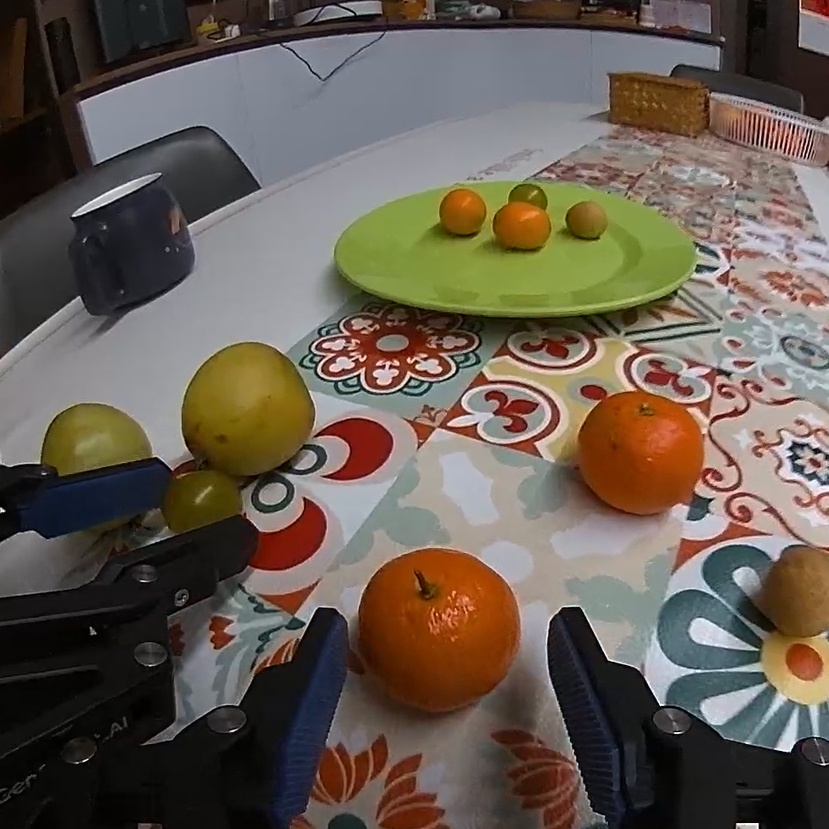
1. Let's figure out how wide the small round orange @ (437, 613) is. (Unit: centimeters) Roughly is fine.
4 centimeters
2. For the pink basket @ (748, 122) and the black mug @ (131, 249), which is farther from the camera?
the pink basket
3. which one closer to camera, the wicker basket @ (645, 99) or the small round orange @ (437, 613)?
the small round orange
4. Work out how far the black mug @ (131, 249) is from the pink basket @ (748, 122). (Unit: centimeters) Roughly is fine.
89 centimeters
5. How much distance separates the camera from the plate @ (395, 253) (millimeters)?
302 millimeters
